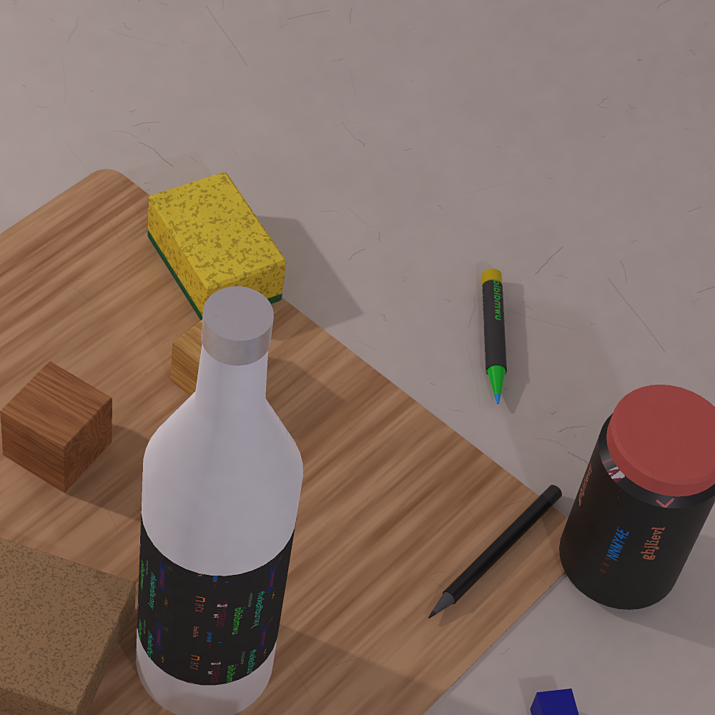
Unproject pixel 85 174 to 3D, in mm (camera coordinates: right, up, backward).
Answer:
(-184, 124, -1217)

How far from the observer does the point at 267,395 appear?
1117mm

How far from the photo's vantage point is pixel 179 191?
116.1 cm

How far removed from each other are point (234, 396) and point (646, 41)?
2.269ft

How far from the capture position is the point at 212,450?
81.0cm

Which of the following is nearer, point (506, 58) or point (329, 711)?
point (329, 711)

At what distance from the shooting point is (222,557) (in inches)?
33.33

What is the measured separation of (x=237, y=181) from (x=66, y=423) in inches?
10.48

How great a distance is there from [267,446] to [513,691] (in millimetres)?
272

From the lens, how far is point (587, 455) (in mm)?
1119

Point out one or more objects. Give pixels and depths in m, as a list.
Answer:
- pen (497, 548): 1.055 m
- block (56, 426): 1.029 m

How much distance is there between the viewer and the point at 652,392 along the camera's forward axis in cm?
98.2

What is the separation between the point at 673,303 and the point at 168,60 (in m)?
0.400

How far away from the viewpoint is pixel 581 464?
1114 millimetres

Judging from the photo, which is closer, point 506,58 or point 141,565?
point 141,565

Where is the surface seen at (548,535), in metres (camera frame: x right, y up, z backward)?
(0.114, -0.106, -1.077)

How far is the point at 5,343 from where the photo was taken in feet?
3.671

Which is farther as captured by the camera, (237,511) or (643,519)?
(643,519)
